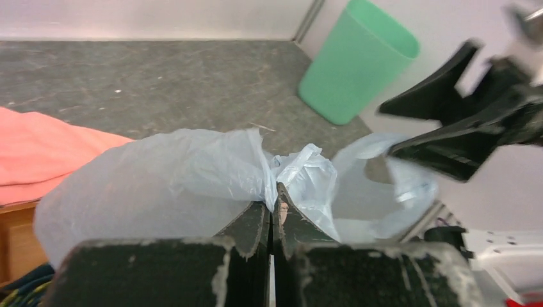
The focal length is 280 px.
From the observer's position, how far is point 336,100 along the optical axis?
73.4 centimetres

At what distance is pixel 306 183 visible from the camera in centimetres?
18.4

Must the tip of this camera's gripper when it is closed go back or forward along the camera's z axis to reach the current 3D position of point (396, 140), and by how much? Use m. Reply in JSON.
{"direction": "forward", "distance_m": 0.144}

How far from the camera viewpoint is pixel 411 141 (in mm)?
276

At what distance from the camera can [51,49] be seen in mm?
530

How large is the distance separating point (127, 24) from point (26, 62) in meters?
0.218

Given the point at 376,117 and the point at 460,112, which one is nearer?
the point at 460,112

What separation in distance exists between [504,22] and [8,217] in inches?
37.38

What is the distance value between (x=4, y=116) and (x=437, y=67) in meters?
0.907

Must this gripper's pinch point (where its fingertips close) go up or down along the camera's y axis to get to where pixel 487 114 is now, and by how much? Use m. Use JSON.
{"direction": "up", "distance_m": 0.053}

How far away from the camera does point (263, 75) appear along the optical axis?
0.784 meters

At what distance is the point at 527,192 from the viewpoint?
65.3 centimetres

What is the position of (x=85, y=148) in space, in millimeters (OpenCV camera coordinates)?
(-305, -10, 439)

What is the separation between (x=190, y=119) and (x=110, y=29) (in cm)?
28.3

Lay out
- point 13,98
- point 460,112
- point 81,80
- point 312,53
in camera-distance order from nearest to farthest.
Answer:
1. point 460,112
2. point 13,98
3. point 81,80
4. point 312,53

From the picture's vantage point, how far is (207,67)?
27.46 inches

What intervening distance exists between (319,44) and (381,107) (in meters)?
0.700

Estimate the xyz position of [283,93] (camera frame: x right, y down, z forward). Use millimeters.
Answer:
(21, -172, 774)

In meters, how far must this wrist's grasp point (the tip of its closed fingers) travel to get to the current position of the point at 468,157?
0.224

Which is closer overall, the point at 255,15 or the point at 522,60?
the point at 522,60

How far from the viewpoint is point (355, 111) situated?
76.0 cm

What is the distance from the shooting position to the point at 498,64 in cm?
27.4

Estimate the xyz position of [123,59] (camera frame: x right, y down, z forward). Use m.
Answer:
(-0.330, -0.206, 0.593)

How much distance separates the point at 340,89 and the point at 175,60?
41.4cm

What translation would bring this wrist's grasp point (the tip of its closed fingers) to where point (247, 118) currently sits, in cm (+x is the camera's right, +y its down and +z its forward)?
(-6.5, -10.3, 50.6)

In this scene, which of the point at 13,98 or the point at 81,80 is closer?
the point at 13,98

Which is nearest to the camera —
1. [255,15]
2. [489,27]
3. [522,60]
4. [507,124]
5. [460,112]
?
[507,124]
